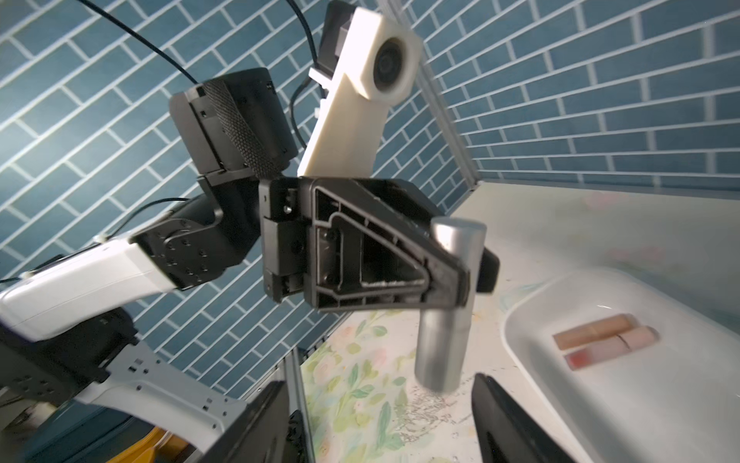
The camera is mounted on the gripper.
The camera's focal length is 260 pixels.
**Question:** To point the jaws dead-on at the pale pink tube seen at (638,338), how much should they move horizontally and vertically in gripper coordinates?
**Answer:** 31.0 centimeters to the right and 14.5 centimeters down.

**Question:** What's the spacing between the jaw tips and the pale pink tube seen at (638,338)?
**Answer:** Approximately 38.0 centimeters.

